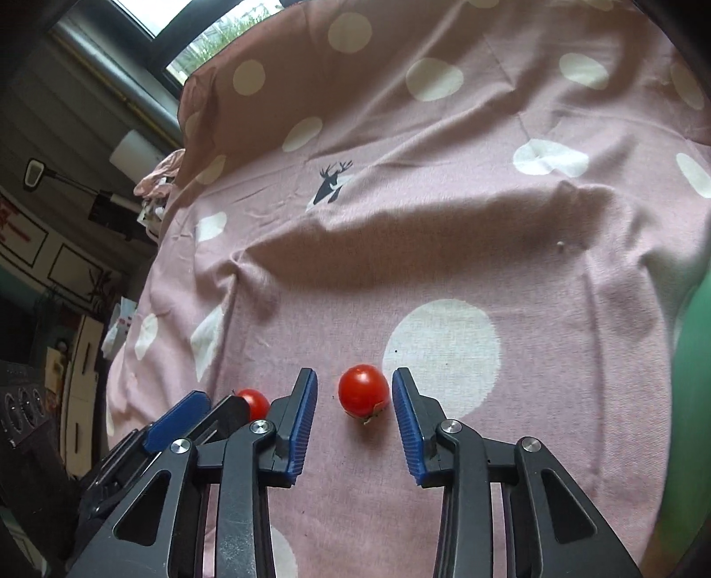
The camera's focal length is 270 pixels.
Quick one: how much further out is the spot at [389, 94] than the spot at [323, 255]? 0.053 m
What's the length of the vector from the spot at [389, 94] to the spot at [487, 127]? 0.126 m
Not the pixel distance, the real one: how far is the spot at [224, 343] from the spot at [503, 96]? 0.341 m
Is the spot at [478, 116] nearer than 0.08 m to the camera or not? no
